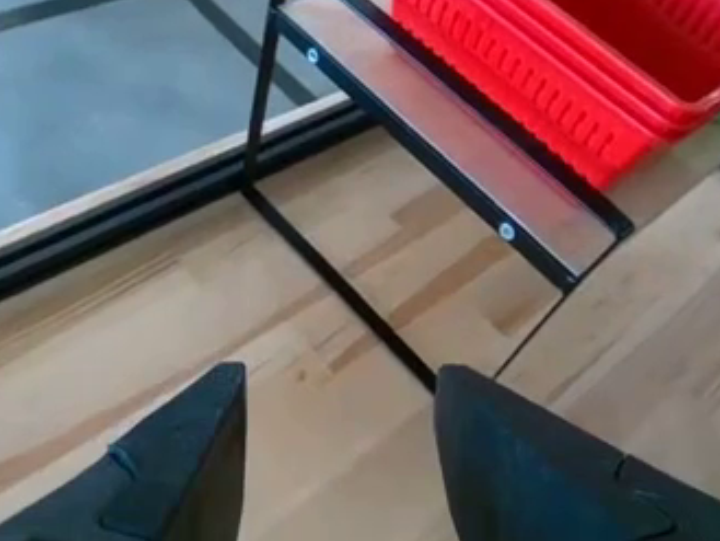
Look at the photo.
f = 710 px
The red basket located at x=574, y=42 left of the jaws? no
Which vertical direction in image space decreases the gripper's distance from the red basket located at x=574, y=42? up
